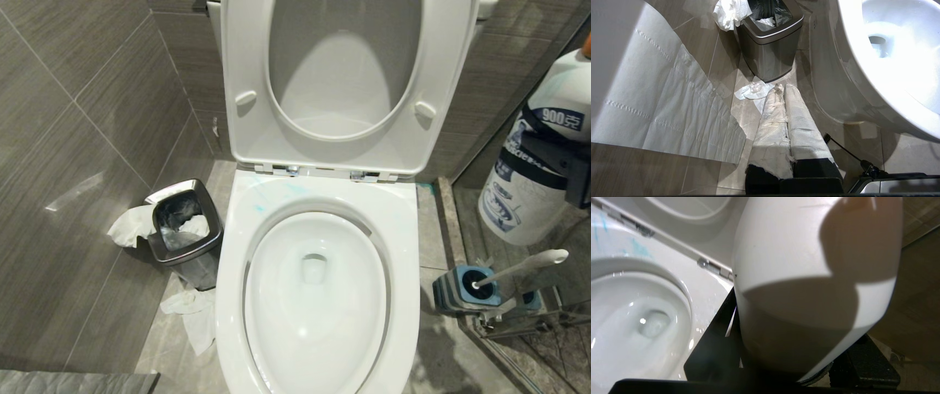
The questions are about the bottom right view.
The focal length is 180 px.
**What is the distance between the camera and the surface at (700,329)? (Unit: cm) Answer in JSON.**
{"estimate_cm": 33.6}

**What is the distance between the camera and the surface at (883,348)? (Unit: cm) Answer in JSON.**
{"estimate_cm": 90.4}

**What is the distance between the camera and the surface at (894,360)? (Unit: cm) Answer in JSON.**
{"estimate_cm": 91.7}

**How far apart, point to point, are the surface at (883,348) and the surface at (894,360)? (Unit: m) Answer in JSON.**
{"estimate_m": 0.094}

